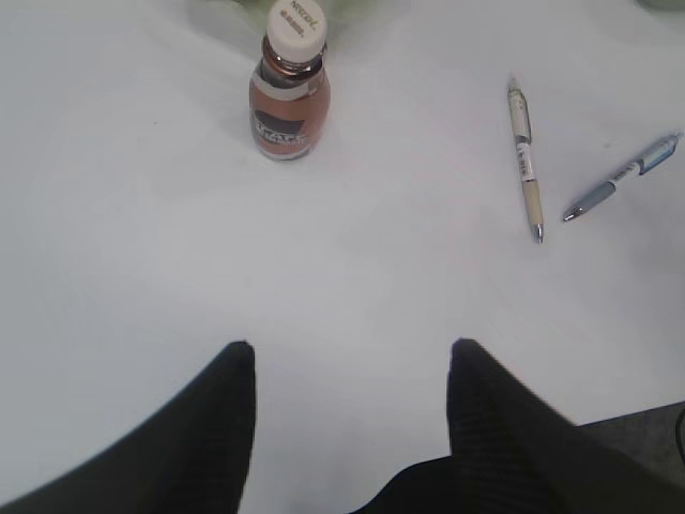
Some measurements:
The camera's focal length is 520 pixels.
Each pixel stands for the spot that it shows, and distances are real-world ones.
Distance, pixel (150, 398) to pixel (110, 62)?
It comes to 269 mm.
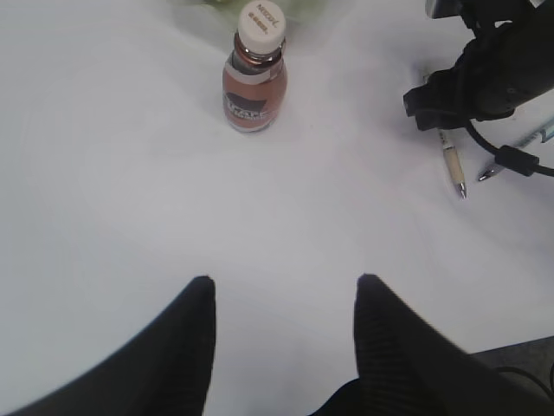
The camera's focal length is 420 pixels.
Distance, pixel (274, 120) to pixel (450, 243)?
It comes to 224 mm.
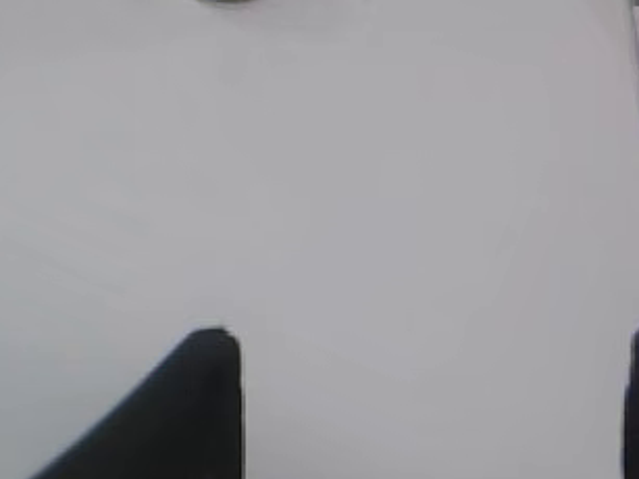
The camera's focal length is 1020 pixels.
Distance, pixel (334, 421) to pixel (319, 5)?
It comes to 185 mm.
